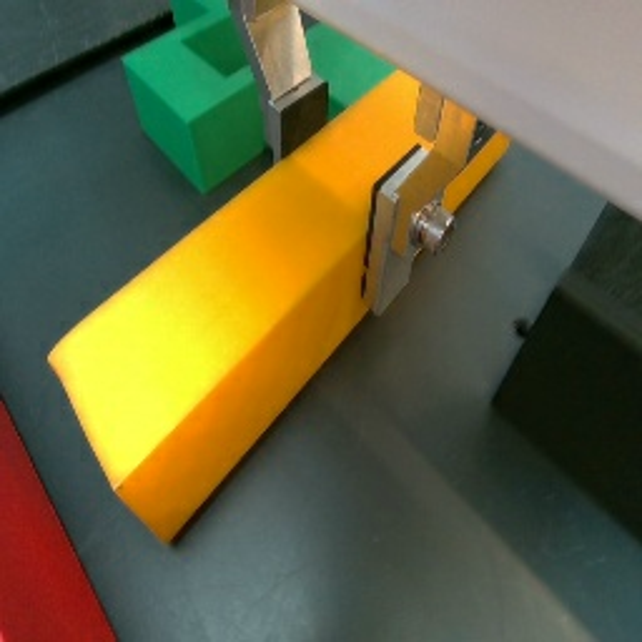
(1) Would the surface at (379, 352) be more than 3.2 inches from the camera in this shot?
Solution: Yes
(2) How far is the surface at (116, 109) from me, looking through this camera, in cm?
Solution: About 22.7 centimeters
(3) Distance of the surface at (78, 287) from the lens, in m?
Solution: About 0.165 meters
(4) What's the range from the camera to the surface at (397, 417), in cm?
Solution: About 13.7 centimeters
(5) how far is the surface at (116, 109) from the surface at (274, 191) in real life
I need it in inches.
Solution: About 6.2 inches
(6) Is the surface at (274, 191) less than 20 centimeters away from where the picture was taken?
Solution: Yes
